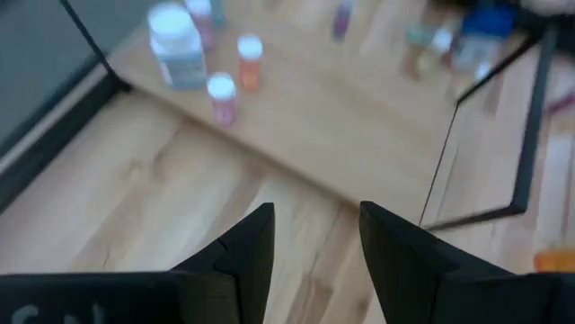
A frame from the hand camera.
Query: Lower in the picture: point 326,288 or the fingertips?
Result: Point 326,288.
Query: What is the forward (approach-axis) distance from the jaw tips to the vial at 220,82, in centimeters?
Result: 19.6 cm.
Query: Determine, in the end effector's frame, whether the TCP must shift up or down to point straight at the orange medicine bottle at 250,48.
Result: Up.
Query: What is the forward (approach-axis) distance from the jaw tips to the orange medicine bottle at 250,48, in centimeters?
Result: 23.2 cm.
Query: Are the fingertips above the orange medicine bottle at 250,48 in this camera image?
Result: No.
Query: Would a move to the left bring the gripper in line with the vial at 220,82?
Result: Yes.
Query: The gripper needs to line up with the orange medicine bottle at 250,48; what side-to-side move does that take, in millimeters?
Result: 53 mm to the left.
